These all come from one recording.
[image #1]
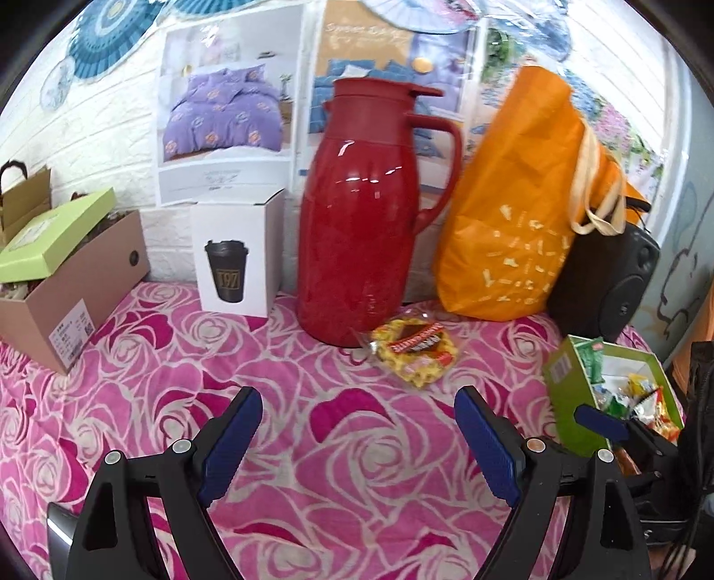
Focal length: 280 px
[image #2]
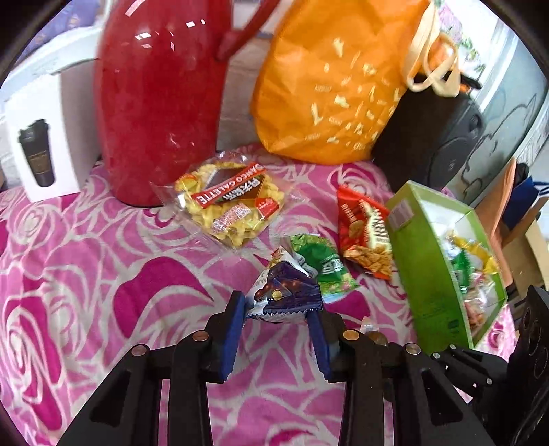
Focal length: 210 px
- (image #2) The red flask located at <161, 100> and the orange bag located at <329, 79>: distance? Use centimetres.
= 15.6
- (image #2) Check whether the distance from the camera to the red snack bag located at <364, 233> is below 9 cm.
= Nope
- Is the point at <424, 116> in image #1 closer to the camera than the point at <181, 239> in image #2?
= Nope
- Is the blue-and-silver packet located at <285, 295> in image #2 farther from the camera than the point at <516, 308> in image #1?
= Nope
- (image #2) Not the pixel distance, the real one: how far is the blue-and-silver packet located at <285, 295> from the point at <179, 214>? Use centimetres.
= 12.3
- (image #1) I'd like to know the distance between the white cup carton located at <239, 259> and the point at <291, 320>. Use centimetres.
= 9.8
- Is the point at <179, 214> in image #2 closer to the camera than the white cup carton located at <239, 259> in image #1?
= Yep
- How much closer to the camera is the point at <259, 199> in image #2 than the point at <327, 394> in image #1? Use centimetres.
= 8.1
